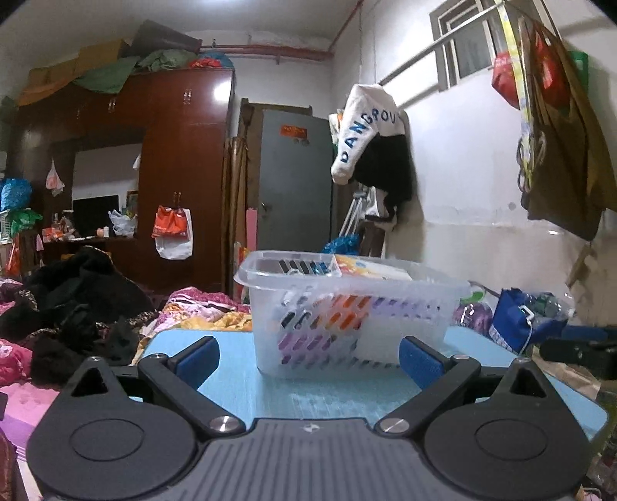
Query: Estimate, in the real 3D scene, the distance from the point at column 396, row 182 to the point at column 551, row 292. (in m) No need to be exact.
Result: 0.99
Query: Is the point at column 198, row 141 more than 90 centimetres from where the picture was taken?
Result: Yes.
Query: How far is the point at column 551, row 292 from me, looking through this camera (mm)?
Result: 681
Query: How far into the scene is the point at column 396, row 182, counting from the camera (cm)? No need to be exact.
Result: 144
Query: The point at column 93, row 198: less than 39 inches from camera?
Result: No.
